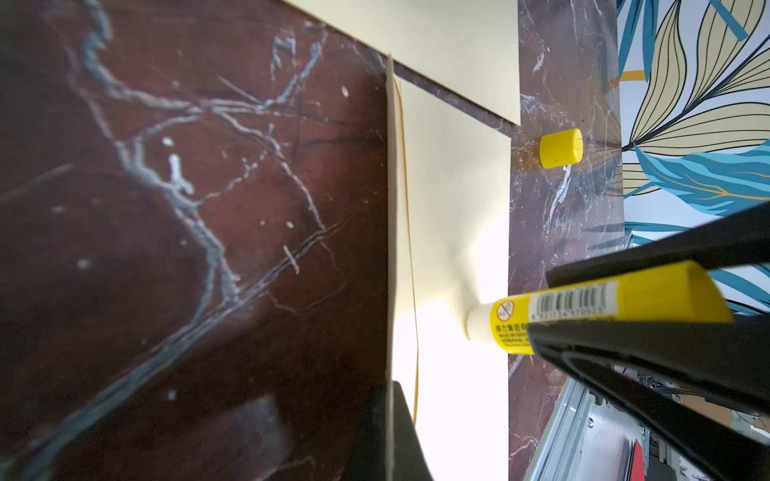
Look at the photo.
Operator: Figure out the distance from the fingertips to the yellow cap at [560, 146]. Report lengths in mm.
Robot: 218 mm
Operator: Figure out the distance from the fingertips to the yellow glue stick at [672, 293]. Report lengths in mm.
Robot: 91 mm
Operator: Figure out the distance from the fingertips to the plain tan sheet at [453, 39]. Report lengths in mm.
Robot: 158 mm
